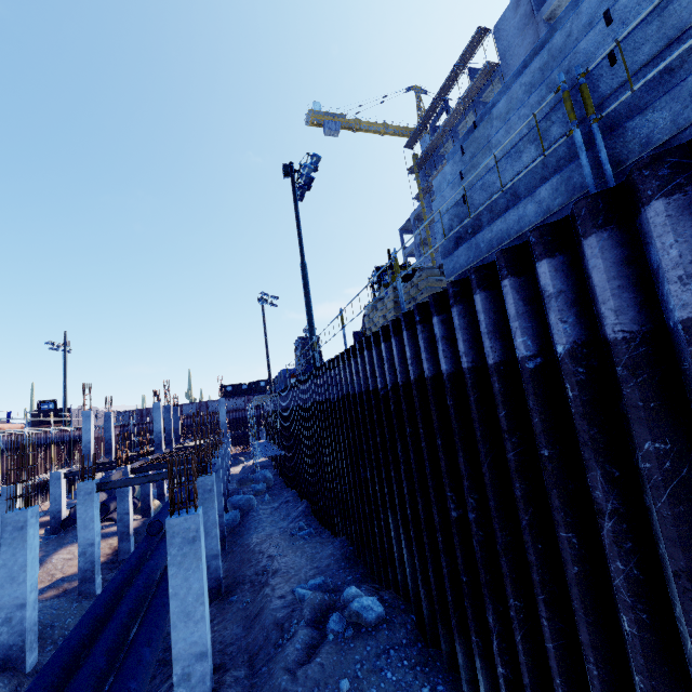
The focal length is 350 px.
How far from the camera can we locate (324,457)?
12.8 m

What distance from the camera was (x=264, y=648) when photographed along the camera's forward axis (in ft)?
24.3

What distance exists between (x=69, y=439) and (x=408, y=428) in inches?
1735

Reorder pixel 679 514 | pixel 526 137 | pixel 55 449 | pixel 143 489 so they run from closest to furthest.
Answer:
pixel 679 514
pixel 526 137
pixel 143 489
pixel 55 449

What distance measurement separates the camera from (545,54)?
403 cm

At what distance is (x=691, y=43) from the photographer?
9.22 ft

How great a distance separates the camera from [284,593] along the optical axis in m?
9.02

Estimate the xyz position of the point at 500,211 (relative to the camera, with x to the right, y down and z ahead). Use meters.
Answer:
(2.16, -1.89, 4.85)

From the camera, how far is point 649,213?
2.57m

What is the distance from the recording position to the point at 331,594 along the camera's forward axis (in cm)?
841

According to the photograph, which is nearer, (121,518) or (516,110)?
(516,110)

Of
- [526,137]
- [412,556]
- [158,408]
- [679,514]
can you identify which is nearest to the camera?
[679,514]

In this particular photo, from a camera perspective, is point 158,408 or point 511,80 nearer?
point 511,80

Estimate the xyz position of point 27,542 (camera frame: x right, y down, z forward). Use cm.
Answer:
(-902, 556, 980)

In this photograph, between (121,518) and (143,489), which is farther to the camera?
(143,489)

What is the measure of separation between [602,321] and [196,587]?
7.89m

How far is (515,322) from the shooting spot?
385 centimetres

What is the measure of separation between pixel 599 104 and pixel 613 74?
24 cm

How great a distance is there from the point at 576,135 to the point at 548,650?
5.36m

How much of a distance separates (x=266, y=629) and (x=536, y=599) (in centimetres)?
666

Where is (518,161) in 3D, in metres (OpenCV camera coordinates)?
(2.23, -2.39, 4.48)

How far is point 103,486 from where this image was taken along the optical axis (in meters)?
14.9

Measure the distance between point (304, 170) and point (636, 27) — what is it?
15936 mm
